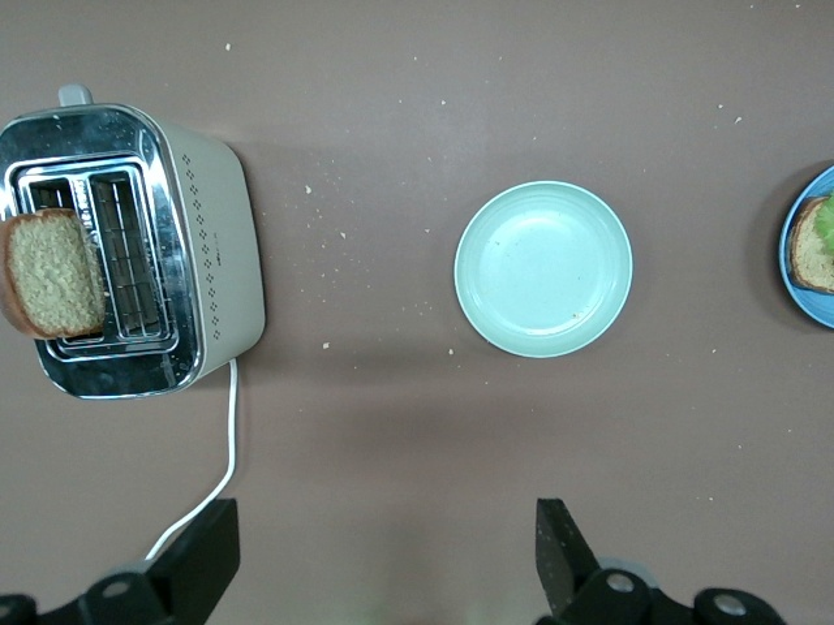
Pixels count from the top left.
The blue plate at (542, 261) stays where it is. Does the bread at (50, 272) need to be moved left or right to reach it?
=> Right
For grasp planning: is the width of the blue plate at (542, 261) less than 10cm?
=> No
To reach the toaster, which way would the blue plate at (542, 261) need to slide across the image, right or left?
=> Left
